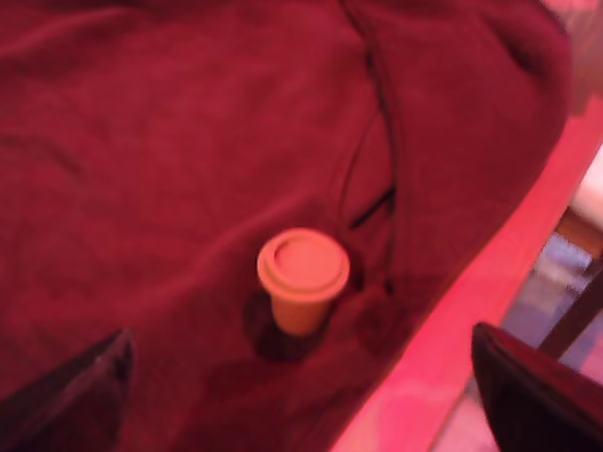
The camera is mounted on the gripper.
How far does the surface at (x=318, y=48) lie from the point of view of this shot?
33.5 centimetres
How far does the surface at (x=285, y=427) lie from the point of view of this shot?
19.4 centimetres
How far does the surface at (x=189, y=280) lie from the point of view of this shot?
22.2 centimetres
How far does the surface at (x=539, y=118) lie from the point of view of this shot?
29.9 centimetres
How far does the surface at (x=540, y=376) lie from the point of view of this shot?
10.3 centimetres
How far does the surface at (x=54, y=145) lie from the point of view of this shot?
26.4 centimetres
